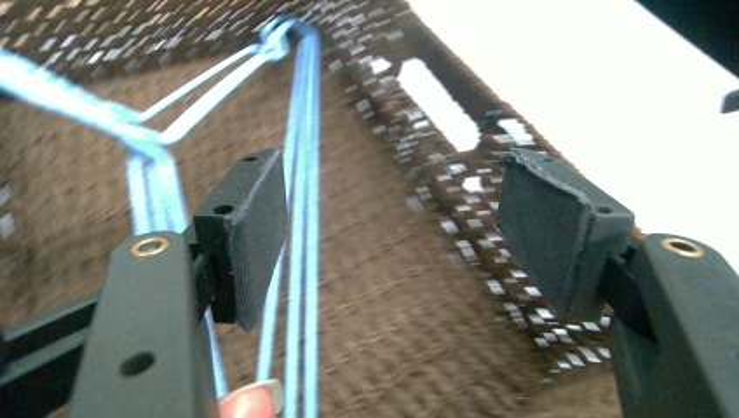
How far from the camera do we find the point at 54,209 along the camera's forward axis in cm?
23.1

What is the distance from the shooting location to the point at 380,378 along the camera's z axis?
0.729ft

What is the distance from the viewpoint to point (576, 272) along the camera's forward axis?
83 mm

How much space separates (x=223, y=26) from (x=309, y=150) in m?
0.143

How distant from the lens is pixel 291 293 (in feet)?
0.777

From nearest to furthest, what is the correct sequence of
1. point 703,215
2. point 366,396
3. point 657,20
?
1. point 366,396
2. point 703,215
3. point 657,20

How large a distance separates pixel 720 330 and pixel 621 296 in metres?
0.021

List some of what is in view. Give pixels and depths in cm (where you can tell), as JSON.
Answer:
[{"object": "hangers", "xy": [300, 175]}, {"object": "basket", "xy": [419, 305], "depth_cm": 25.1}]

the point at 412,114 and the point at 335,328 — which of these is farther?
the point at 412,114

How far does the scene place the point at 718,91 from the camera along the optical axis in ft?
1.622

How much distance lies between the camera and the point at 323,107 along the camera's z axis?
32.5cm

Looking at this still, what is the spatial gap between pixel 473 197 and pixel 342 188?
3.81 inches

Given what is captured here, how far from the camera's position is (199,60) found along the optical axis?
0.323 meters

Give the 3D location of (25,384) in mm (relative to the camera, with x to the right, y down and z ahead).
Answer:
(-54, 28, 59)

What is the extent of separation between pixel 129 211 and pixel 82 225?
26mm

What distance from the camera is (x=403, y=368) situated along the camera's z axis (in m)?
0.228

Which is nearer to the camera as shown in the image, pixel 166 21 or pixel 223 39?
pixel 166 21

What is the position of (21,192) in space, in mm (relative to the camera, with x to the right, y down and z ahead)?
(-214, -10, 231)
